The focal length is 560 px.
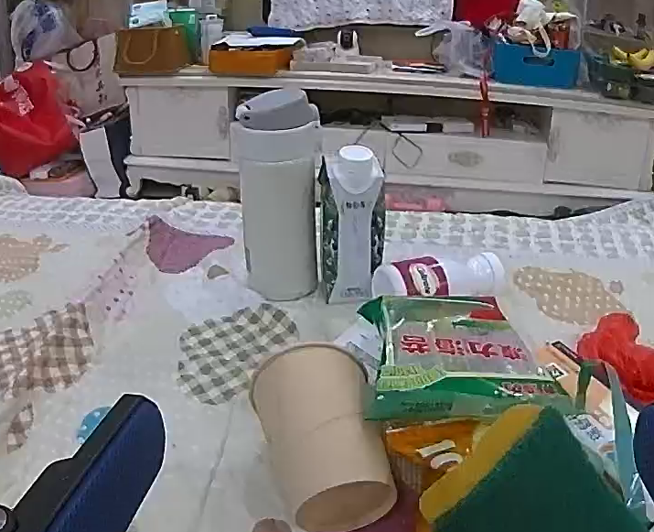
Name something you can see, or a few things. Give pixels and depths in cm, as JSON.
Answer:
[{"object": "green sponge", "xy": [531, 523], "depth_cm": 19.1}]

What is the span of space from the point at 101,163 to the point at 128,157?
0.112 meters

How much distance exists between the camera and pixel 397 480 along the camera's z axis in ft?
0.966

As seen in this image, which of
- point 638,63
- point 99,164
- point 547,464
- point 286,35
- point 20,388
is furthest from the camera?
point 99,164

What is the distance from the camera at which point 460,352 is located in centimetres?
30.7

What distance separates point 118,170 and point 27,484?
191.4 cm

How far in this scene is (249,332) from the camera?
0.445 meters

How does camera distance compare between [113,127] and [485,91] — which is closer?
[485,91]

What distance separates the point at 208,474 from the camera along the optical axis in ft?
1.025

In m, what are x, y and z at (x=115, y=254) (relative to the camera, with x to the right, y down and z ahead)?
(-0.204, -0.010, 0.516)

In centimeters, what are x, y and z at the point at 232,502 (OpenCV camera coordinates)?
(-5.5, 13.1, 29.5)

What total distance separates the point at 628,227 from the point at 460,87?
120.8 cm

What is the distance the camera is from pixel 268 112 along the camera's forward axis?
42.0 centimetres

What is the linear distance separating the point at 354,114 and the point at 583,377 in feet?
5.760

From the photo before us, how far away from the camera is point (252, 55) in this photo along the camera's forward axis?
1746 millimetres

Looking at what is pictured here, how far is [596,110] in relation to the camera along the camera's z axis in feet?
5.356

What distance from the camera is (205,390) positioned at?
381 mm

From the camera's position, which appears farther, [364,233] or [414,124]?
[414,124]
